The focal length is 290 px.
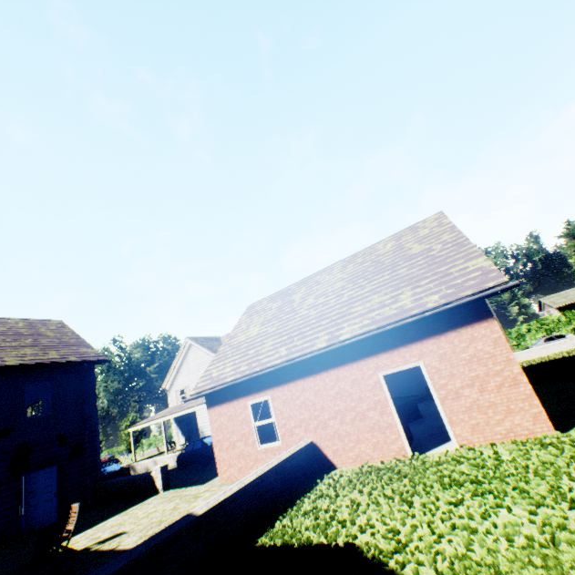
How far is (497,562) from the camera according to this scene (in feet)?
10.7

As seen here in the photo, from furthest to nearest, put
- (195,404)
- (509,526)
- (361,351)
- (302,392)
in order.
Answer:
(195,404)
(302,392)
(361,351)
(509,526)

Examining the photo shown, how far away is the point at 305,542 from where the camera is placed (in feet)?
15.8

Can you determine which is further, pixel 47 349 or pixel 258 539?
pixel 47 349

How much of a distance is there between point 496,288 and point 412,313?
6.51 feet

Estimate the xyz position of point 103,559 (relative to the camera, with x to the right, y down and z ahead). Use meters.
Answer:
(-4.24, 6.29, 6.71)

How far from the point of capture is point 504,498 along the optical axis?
174 inches

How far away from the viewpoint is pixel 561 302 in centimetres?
4981

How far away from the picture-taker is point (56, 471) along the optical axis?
13.0 metres

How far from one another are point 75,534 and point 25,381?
306 inches

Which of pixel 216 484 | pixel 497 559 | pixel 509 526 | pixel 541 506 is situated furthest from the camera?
pixel 216 484

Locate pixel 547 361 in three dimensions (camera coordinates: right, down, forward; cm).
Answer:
(1408, 403, 1580)

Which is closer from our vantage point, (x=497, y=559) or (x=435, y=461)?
(x=497, y=559)

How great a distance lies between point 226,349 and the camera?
1375cm

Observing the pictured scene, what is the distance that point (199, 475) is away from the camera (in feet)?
53.1

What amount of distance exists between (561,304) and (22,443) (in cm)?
6816

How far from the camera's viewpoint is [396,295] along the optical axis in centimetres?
917

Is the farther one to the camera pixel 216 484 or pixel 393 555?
pixel 216 484

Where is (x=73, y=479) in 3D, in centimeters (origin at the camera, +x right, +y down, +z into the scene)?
(-1013, 914, 1380)

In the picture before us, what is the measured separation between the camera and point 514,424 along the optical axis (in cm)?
671

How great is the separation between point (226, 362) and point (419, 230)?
10038 millimetres

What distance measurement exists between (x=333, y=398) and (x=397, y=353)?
95.3 inches

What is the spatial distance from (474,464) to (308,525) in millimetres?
3485
